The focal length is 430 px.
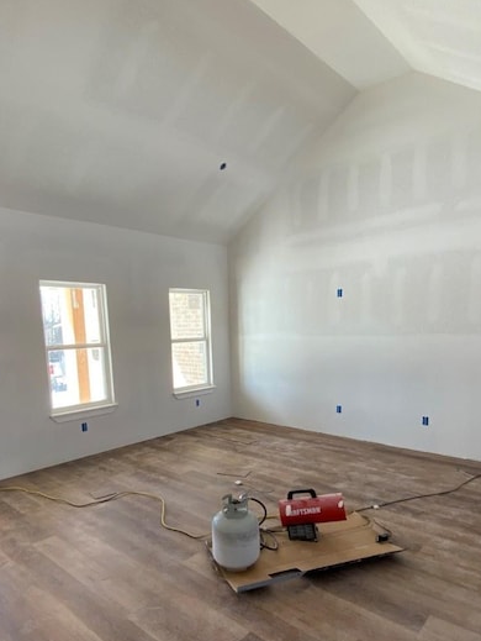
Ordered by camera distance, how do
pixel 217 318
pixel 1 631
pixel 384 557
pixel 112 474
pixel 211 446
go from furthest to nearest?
pixel 217 318 > pixel 211 446 > pixel 112 474 > pixel 384 557 > pixel 1 631

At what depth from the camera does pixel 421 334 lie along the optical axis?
512cm

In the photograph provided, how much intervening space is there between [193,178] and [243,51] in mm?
1604

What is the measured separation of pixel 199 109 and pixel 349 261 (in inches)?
98.9

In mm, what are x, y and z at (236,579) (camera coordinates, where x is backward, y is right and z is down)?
(-2468, -27, 1618)

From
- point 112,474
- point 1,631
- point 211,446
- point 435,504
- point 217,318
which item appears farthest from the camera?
point 217,318

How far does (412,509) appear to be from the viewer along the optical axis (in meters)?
3.52

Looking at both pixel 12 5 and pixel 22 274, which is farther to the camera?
pixel 22 274

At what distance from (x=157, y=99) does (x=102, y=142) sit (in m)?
0.69

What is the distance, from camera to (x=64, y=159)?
4537mm

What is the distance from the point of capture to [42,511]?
3.64m

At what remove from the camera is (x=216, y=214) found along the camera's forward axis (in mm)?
6512

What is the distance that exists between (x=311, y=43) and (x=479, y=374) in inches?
146

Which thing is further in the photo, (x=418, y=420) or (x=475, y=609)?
(x=418, y=420)

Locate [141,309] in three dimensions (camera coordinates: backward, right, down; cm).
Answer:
(-598, -136, -10)

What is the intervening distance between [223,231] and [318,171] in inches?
65.9

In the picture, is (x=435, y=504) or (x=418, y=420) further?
(x=418, y=420)

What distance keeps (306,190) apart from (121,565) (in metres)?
5.15

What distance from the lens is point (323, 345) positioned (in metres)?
6.03

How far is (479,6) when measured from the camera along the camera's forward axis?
2.58 metres

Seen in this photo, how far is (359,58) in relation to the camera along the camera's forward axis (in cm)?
489

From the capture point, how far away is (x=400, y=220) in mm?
5338

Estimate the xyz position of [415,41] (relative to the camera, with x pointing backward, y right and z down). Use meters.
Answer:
(-4.03, 1.46, -2.27)
